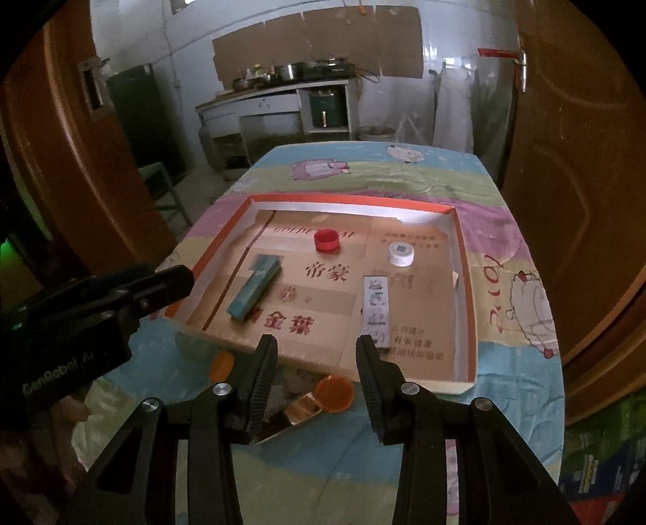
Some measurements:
Input: Say the depth of the spot at column 186, row 243.
Output: 0.354 meters
Input: What's the distance to the spot at column 447, row 187 from the camera position?
Output: 0.373 meters
Input: Order the spot at column 487, row 235 and the spot at column 300, row 319 by distance to the camera: which is closest?
Output: the spot at column 300, row 319
